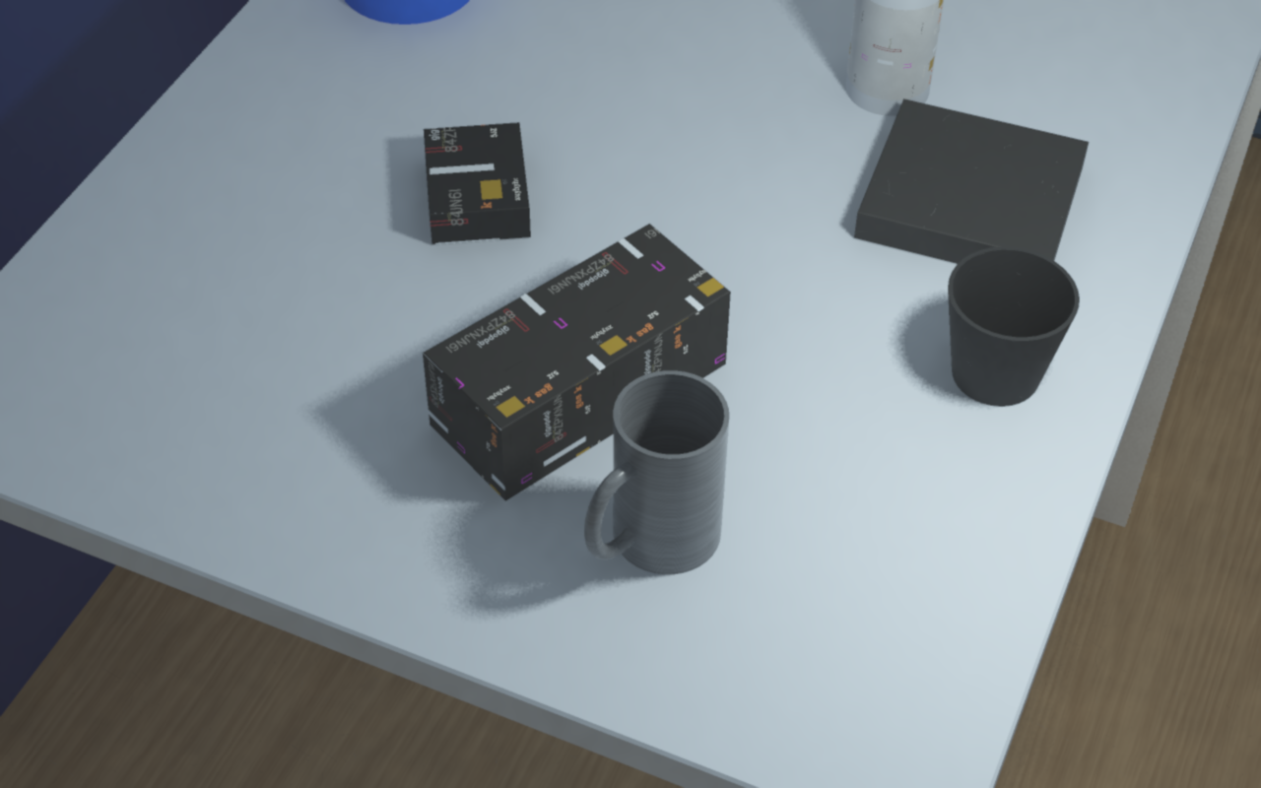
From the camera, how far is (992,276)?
1.309m

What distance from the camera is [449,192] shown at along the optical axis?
1.396m

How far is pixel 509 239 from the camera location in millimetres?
1408

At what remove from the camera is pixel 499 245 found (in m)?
1.404

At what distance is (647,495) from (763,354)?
211 mm

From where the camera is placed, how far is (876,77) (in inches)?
58.11

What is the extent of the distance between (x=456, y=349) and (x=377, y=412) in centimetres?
9.1

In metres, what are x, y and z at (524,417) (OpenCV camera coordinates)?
(-0.064, 0.014, 1.208)

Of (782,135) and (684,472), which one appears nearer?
(684,472)

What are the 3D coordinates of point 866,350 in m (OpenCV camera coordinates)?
(0.159, -0.030, 1.342)

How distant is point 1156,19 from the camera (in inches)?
62.19

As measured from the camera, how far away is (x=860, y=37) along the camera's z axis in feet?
4.803

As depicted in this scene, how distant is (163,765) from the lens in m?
1.944

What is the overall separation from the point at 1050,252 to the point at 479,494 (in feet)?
1.414

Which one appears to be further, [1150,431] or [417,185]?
[1150,431]

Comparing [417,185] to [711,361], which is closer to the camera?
[711,361]

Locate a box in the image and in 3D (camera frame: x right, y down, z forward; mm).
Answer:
(968, 185), at (240, -148, 1411)

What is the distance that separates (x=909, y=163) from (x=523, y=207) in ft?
0.918
